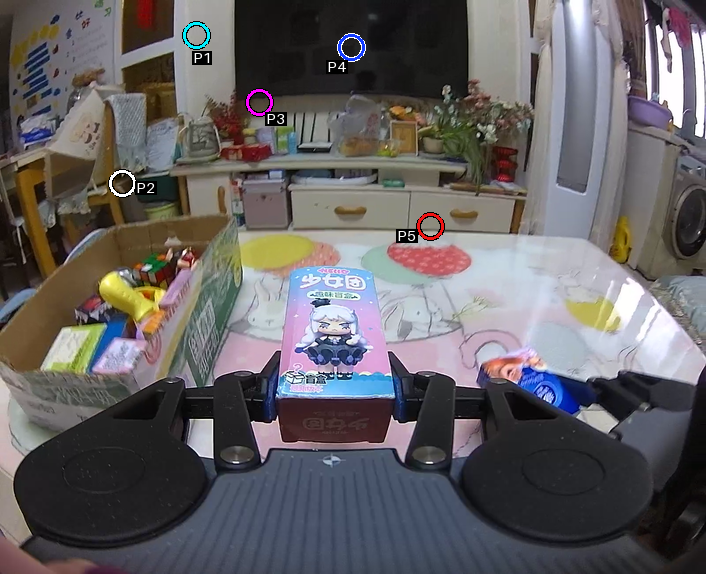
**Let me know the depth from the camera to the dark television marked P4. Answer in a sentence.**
The dark television marked P4 has a depth from the camera of 1.17 m.

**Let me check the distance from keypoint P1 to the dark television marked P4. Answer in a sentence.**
The Euclidean distance from keypoint P1 to the dark television marked P4 measures 0.76 m.

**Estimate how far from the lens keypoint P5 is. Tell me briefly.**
Keypoint P5 appears at a camera distance of 1.32 m.

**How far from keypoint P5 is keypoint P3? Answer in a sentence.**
The straight-line distance between keypoint P3 and keypoint P5 is 0.95 m.

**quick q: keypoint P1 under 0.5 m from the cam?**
no

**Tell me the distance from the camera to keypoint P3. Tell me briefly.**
The depth at keypoint P3 is 1.34 m.

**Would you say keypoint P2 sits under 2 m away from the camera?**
yes

